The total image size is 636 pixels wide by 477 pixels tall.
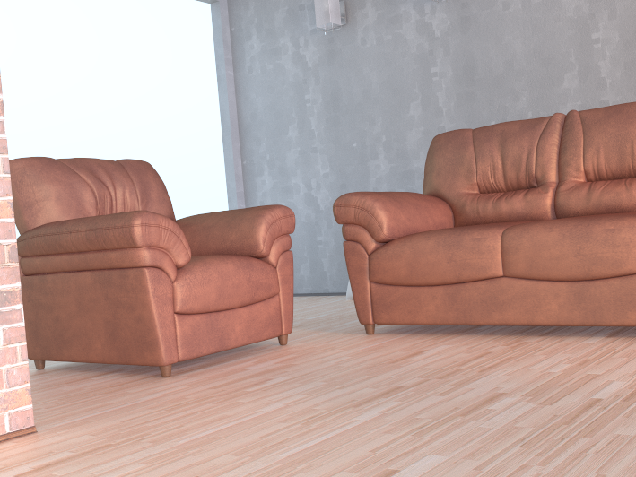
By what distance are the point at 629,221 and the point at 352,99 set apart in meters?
3.02

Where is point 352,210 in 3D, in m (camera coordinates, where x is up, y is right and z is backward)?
(0.13, 0.16, -3.59)

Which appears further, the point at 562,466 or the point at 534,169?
the point at 534,169

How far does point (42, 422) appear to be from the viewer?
234 centimetres

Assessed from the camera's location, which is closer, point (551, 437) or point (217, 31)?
point (551, 437)

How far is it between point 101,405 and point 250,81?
4.08 m

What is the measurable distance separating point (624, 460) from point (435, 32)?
13.4 ft

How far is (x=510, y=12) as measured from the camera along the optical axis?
4.92 m

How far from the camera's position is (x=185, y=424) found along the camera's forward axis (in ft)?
7.11

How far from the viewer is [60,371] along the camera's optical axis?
3300 millimetres

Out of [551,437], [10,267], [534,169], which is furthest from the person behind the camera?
[534,169]

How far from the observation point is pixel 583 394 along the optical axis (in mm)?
2125

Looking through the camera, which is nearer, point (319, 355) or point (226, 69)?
point (319, 355)

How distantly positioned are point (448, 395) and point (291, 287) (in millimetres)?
1388

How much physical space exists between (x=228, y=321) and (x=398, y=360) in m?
0.73

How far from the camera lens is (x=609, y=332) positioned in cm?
312

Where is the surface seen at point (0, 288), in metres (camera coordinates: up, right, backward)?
(-0.14, -0.87, -2.17)

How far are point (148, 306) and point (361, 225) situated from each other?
1113 millimetres

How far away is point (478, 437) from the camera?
5.92 ft

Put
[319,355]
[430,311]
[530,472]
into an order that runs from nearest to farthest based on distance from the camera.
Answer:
[530,472]
[319,355]
[430,311]

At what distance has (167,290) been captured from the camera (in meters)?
2.93

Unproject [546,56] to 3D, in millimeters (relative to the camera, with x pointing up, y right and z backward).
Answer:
(1089, 1372, -4799)

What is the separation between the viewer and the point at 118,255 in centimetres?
291
